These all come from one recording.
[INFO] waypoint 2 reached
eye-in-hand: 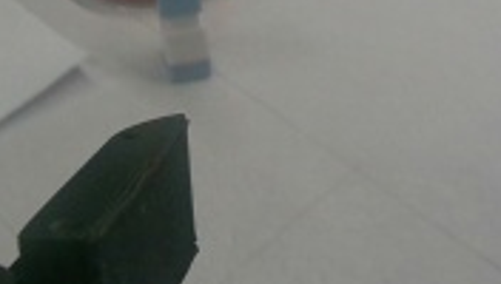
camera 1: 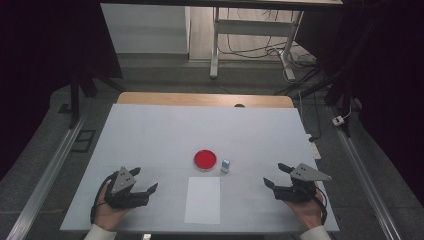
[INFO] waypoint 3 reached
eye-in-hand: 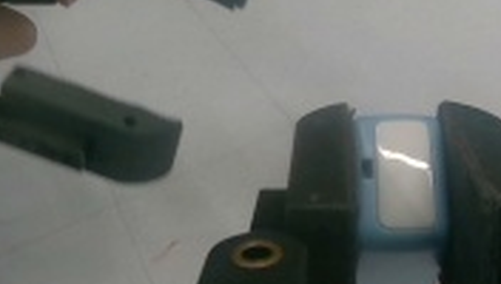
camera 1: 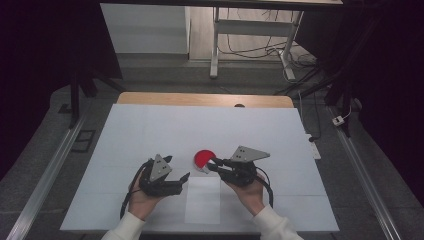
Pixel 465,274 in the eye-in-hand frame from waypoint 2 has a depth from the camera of 7 in.
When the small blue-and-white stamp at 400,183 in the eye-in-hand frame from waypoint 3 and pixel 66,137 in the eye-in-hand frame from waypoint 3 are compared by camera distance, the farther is pixel 66,137 in the eye-in-hand frame from waypoint 3.
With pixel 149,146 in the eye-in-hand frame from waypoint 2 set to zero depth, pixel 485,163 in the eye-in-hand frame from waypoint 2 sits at 5 in.
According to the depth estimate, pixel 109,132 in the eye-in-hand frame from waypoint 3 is 6 in from the camera.
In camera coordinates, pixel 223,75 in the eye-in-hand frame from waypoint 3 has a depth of 14 in.
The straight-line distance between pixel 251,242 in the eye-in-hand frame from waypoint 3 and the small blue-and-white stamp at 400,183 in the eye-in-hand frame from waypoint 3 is 1 in.
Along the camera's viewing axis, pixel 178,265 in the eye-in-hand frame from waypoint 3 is 10 in out.
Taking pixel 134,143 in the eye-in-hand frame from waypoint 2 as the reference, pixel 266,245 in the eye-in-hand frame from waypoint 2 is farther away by 4 in.
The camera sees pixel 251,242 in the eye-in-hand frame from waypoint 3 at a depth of 3 in.
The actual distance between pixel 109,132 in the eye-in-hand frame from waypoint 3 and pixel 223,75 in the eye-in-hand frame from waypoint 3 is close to 9 in.
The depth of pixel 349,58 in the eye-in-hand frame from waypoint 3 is 14 in.
